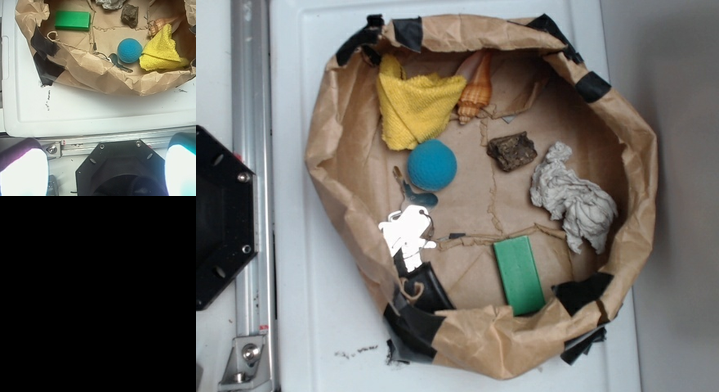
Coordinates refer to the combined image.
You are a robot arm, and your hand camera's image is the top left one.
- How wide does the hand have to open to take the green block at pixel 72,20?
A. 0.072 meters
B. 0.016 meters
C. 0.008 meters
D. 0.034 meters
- D.
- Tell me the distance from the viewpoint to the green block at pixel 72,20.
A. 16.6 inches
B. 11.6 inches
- B.
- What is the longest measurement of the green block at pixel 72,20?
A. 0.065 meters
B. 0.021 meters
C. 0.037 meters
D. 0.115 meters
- A.
